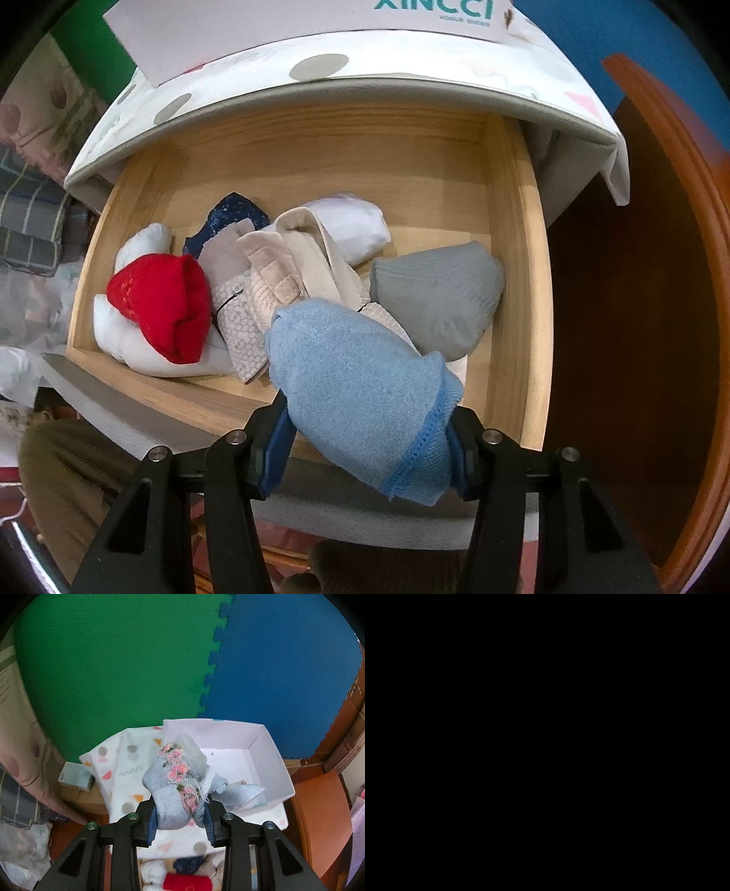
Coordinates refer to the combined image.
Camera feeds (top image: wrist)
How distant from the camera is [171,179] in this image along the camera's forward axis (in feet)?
0.896

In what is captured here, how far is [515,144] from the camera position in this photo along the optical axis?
16.3cm

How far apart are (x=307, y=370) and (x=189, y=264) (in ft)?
0.420

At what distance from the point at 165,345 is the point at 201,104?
0.504ft

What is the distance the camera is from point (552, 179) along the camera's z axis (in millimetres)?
156

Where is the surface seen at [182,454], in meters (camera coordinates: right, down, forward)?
(-0.061, 0.046, 0.067)

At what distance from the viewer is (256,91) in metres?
0.110

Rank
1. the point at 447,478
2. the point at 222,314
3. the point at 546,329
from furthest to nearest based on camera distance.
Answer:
the point at 222,314
the point at 546,329
the point at 447,478

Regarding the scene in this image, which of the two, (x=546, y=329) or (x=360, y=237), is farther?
(x=360, y=237)

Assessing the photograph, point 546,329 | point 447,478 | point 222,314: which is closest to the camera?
point 447,478

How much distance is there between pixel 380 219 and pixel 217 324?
0.152 metres

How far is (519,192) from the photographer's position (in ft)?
0.513

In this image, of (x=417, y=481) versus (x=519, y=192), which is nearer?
(x=417, y=481)

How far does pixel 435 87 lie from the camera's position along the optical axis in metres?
0.101

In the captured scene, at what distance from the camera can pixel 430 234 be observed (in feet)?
0.770

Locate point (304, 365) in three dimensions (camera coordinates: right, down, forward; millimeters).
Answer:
(-25, 21, 101)

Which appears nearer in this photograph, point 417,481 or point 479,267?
point 417,481

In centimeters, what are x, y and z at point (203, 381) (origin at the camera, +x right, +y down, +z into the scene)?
(-15.7, 6.7, 22.4)

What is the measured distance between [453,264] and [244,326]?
0.505ft

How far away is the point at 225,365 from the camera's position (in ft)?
0.685

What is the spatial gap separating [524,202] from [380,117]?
0.580 ft

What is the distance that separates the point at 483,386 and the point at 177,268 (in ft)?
0.761

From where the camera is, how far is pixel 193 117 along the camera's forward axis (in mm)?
116
